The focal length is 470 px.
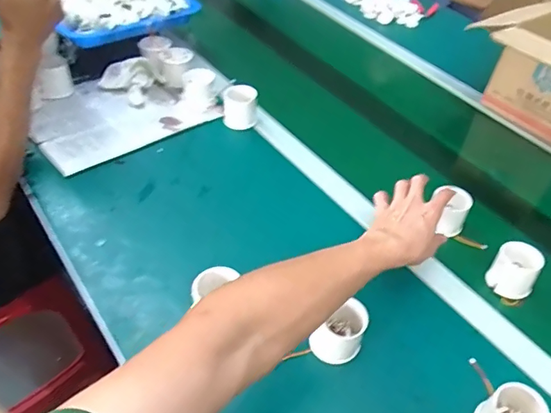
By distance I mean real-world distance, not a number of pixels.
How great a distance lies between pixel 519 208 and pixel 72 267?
0.808 metres

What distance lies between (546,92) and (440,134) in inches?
12.11

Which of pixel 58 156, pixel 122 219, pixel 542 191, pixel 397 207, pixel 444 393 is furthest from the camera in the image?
pixel 542 191

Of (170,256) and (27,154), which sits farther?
(27,154)

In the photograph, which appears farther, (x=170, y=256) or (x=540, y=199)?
(x=540, y=199)

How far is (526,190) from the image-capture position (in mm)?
885

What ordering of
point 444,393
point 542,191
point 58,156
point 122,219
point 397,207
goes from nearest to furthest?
point 444,393 → point 397,207 → point 122,219 → point 58,156 → point 542,191

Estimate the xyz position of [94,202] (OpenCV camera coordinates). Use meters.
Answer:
(-0.241, -0.006, 0.645)

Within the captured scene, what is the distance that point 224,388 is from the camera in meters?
0.309

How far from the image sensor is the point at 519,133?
866mm

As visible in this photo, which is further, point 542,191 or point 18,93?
point 542,191

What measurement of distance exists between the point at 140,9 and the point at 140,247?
0.439 m

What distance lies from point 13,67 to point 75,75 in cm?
15.6

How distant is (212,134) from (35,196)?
0.261 m

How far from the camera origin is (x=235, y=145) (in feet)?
2.410

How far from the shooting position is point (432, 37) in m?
1.104

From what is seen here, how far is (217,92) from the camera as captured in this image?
78.9 cm

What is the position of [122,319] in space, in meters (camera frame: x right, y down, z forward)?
(-0.169, 0.125, 0.531)

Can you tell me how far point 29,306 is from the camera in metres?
0.898

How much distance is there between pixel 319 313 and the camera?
39.5 cm

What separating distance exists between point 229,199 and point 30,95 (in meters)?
0.313

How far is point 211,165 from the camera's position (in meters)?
0.702

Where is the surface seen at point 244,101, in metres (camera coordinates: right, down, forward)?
(-0.047, -0.161, 0.721)
